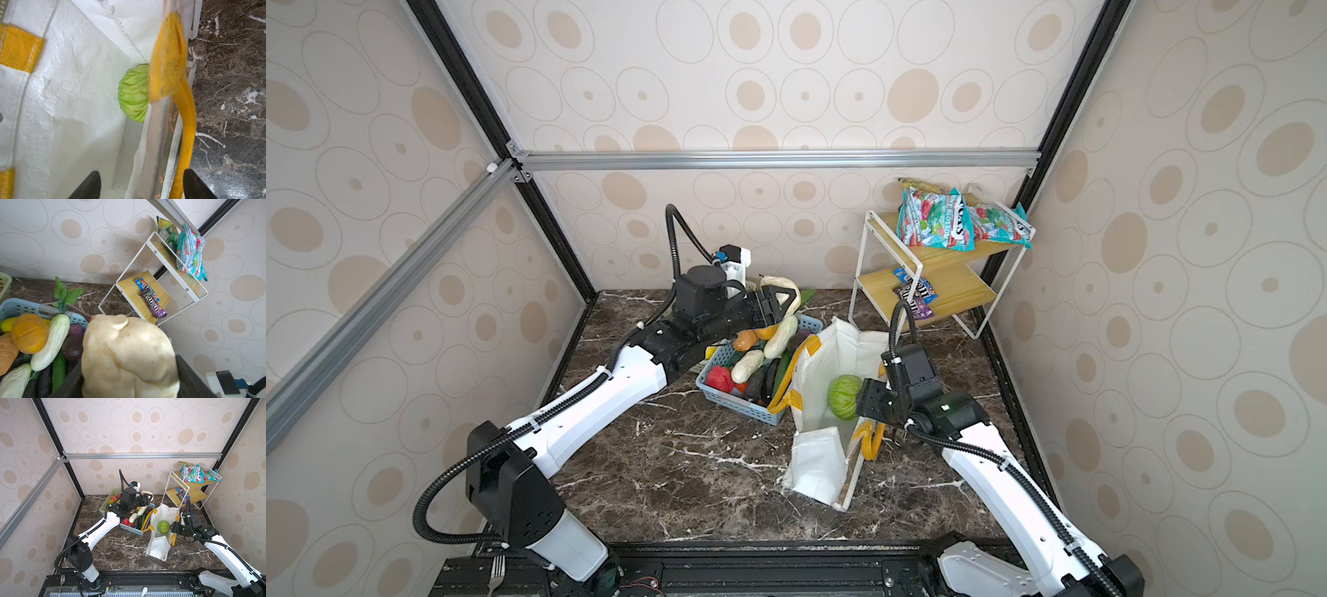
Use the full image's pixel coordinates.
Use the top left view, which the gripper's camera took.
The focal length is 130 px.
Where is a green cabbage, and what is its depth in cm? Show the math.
Position in the image: (133, 93)
Endpoints: (132, 119), (133, 68)
Span in the image = √((133 − 132)² + (119 − 68)²) = 51 px
Physical span ≈ 8.3 cm
Depth = focal length × physical span / span in the image = 130 × 8.3 / 51 = 21.2 cm
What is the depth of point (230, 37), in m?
0.25
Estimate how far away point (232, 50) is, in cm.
24.6
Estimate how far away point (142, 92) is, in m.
0.20
